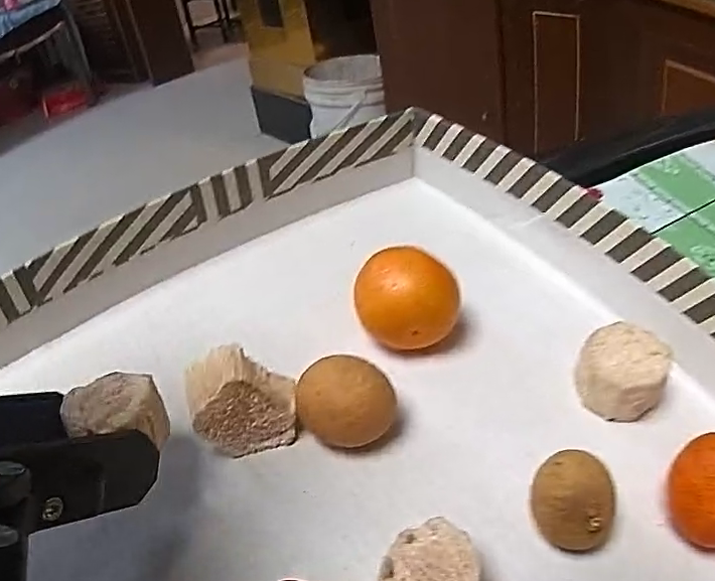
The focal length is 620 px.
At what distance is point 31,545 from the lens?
154 millimetres

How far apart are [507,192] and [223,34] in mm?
4347

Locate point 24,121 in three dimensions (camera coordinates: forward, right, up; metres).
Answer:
(3.483, -2.016, 1.215)

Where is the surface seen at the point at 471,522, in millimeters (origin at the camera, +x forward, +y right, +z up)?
(158, 32, -61)

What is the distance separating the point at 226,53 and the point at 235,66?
367mm

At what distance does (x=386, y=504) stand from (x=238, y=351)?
5.9cm

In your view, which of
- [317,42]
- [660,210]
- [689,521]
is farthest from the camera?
[317,42]

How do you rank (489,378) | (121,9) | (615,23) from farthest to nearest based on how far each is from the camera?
1. (121,9)
2. (615,23)
3. (489,378)

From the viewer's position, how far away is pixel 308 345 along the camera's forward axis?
0.213 meters

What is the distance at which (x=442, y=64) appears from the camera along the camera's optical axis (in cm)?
149.1

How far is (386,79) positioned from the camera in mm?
1679

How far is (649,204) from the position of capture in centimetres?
30.3

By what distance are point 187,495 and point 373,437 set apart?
0.185 feet

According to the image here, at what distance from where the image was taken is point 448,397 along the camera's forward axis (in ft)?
0.632

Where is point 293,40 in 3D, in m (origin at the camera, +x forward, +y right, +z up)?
(2.030, -0.189, 0.879)

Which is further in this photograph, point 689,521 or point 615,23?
point 615,23

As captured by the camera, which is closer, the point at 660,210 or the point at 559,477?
the point at 559,477

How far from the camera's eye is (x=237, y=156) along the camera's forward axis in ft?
7.636

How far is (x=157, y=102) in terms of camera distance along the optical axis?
10.390 ft

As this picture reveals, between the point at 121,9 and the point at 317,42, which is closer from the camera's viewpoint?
the point at 317,42

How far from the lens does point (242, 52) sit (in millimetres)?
3713

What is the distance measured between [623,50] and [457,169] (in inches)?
48.10

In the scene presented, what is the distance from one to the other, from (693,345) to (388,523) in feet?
0.404
